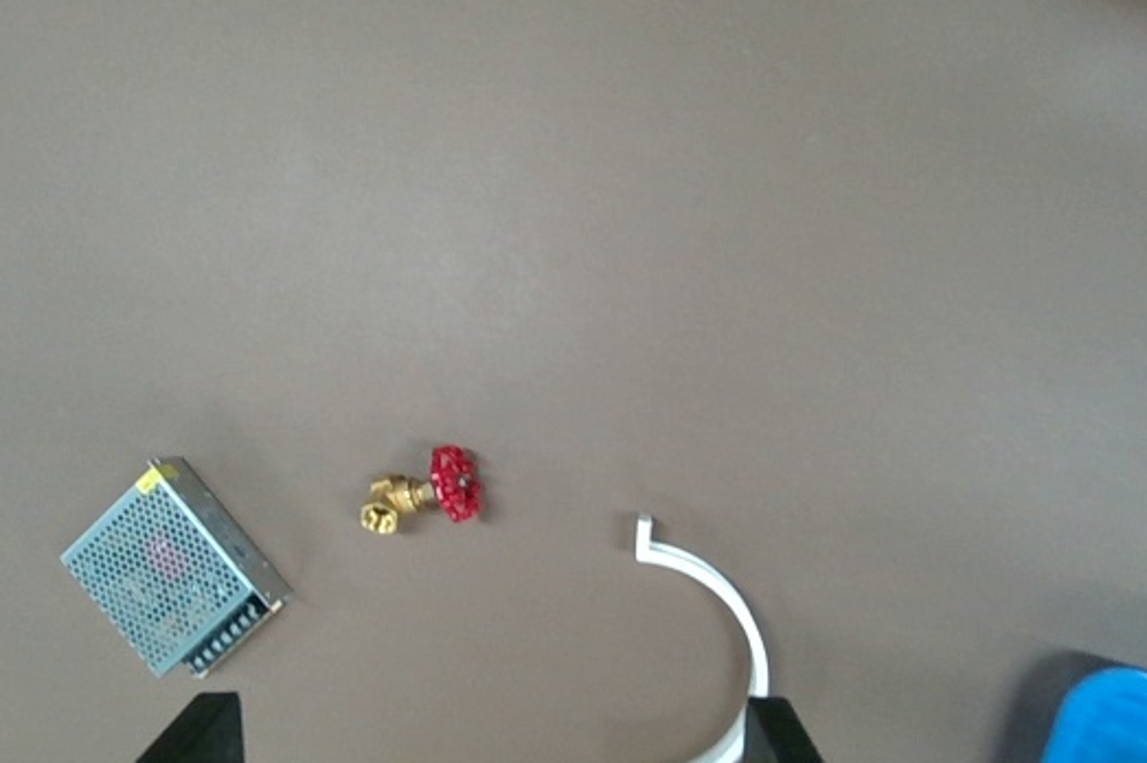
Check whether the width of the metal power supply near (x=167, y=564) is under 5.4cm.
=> nope
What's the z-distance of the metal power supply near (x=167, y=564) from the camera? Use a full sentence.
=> The image puts the metal power supply near (x=167, y=564) at a depth of 58.0cm.
